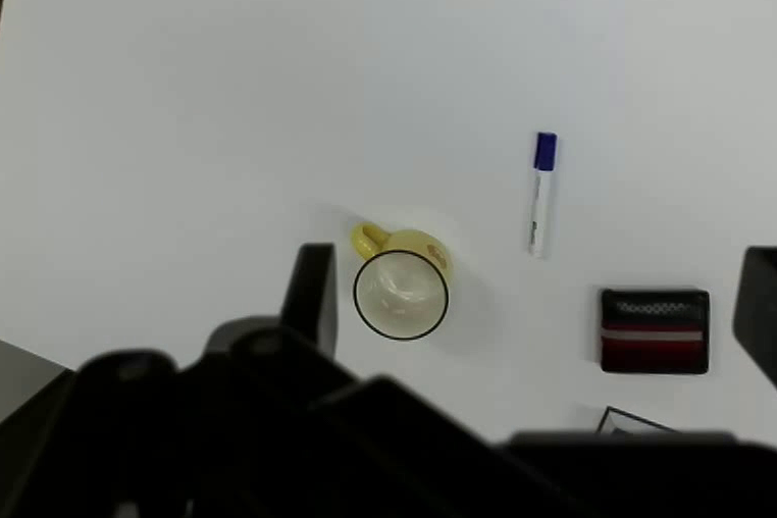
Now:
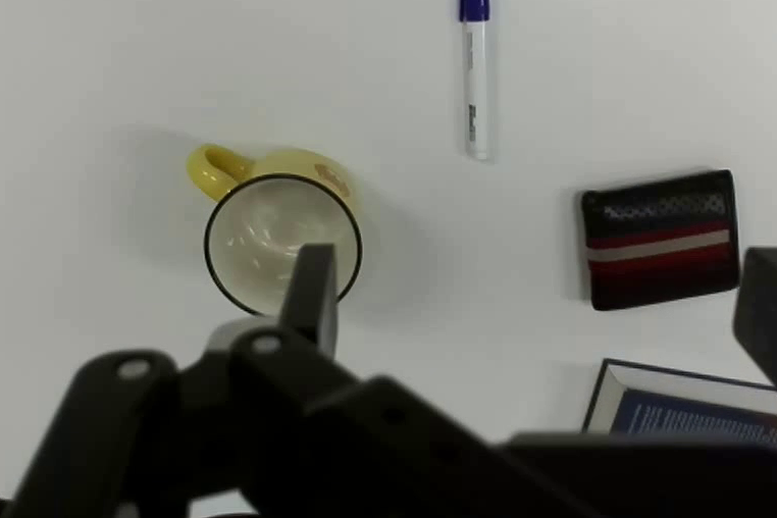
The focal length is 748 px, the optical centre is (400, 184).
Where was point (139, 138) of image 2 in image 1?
[322, 210]
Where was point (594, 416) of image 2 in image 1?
hidden
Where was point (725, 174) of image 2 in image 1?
[704, 294]
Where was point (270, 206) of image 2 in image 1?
[397, 266]
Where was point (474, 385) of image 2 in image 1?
[514, 408]
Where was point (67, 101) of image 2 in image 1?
[283, 182]
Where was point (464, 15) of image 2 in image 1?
[537, 165]
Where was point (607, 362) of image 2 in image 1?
[609, 409]
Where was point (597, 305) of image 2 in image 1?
[604, 367]
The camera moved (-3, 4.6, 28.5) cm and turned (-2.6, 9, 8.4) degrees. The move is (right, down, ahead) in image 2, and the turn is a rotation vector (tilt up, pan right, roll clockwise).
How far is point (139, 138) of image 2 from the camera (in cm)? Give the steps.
In image 1: (322, 210)
Lens distortion: small
Without the rotation = (322, 210) rotated by (2.6, -9, -8.4) degrees = (203, 197)
Parallax in x = 203 - 139 = 64 px
Pixels from centre = 203 - 400 = -197 px
Depth = (focal length * move right - pixels from centre * move ahead) / parallax = (748 * (-3) - (-197) * 28.5) / 64 = (-2244 - (-5614.5)) / 64 = 3370.5 / 64 = 52.7 cm
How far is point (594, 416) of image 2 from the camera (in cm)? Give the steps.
In image 1: hidden, so can't triangulate
Depth by eye: about 57.4 cm
